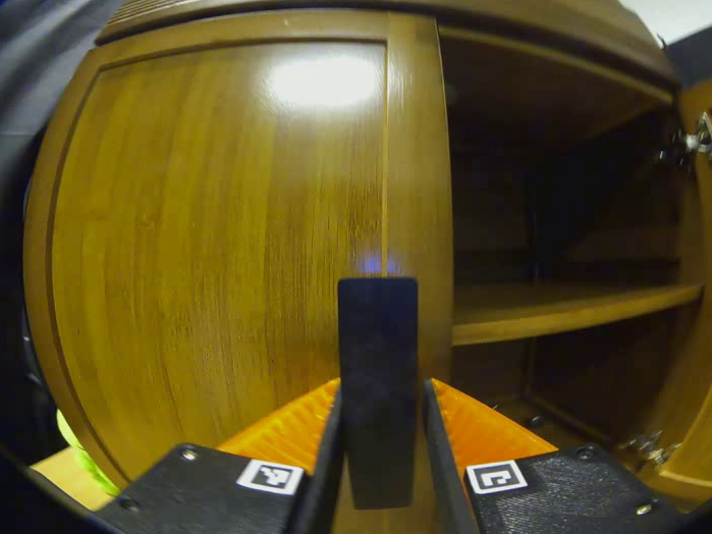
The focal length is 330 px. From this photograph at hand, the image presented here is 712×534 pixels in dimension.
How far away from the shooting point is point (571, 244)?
391 mm

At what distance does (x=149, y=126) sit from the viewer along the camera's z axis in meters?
0.136

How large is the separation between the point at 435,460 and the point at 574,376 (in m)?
0.440

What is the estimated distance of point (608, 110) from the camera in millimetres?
214

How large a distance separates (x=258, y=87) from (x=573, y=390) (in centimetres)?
55.4

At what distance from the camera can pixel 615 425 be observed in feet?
0.890

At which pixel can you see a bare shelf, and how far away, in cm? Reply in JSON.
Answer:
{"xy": [563, 311], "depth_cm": 17.1}

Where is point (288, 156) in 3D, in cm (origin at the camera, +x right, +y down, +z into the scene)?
(-3.2, -5.7, 14.0)

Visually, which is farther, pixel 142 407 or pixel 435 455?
pixel 142 407

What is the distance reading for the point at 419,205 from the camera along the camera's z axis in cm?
14.2

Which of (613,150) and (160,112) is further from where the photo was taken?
(613,150)

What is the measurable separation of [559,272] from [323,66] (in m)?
0.450

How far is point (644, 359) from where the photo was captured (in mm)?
244

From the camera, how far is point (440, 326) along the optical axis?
144 millimetres

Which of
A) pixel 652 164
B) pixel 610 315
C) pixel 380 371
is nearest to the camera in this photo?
pixel 380 371

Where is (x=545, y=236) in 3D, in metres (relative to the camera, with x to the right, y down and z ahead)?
(0.298, -0.048, 0.451)

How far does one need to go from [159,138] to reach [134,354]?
128 millimetres

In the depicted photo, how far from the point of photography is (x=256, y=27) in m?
0.134
